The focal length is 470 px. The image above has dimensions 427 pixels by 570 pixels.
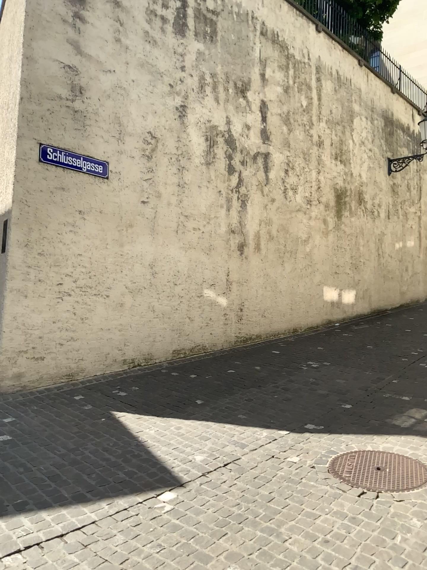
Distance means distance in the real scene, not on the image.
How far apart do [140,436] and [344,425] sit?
1912mm

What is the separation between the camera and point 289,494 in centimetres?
313

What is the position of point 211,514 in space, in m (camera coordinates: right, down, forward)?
(-0.02, 1.40, 2.88)

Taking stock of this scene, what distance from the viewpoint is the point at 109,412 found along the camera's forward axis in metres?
4.58

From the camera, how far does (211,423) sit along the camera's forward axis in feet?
14.9

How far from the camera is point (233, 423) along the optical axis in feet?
15.0

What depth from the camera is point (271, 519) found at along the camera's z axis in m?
2.83

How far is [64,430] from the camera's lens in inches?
162

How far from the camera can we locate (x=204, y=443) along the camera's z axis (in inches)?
159

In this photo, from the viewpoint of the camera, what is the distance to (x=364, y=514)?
2906 millimetres

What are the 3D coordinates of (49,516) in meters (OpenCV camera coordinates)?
(-0.99, 1.39, 2.84)

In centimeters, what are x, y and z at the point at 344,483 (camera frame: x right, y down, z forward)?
(91, 139, 330)

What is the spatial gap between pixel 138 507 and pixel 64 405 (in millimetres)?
2042

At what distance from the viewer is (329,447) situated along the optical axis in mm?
3973
